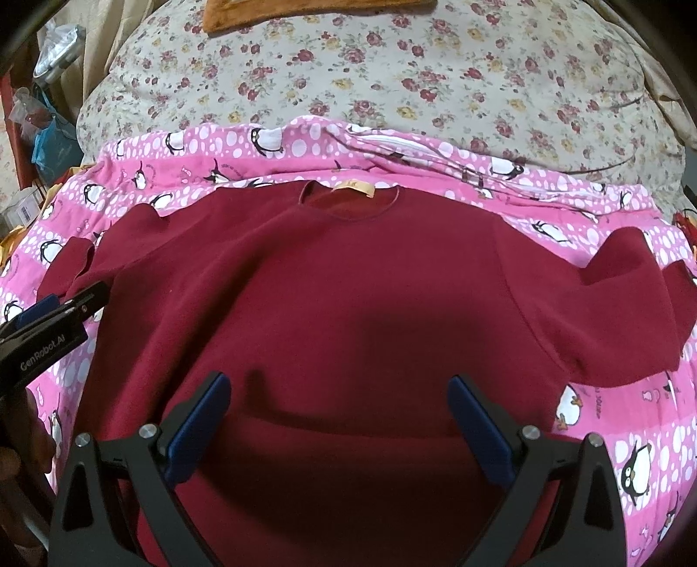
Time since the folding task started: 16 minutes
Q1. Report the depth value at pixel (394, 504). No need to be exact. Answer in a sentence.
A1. That's 90 mm.

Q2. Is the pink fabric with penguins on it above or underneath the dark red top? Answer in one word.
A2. Underneath

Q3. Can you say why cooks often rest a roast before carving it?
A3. So it keeps its juices

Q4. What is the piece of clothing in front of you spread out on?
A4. Pink penguin-patterned fabric

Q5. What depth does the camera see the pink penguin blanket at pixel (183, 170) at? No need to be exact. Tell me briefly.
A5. Close to 355 mm.

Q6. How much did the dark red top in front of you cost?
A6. I can't tell from the photo.

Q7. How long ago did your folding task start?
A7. It started 16 minutes ago.

